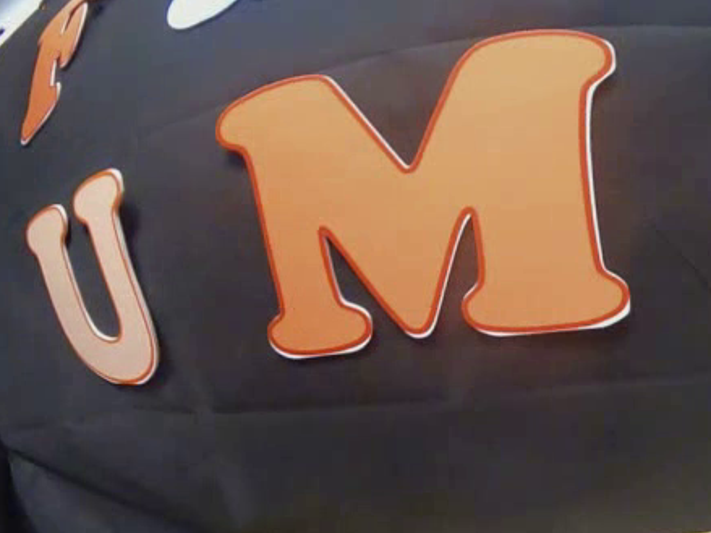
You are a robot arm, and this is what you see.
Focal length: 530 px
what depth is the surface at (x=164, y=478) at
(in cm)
Looks like 72 centimeters.
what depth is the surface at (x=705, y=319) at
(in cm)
Looks like 39 centimeters.
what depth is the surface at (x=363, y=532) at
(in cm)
Looks like 64 centimeters.
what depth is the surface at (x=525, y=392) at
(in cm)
Looks like 48 centimeters.
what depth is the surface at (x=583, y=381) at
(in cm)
Looks like 45 centimeters.
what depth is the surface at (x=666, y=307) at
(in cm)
Looks like 40 centimeters.
